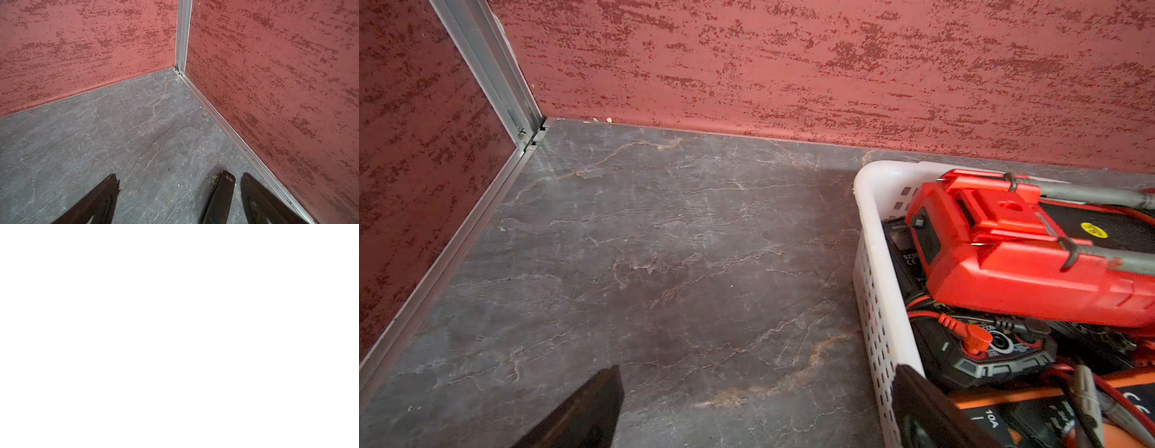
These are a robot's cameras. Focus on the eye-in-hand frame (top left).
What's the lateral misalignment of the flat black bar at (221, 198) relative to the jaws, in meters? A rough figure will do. 0.07m right
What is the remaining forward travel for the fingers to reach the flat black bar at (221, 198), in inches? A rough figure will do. 3in
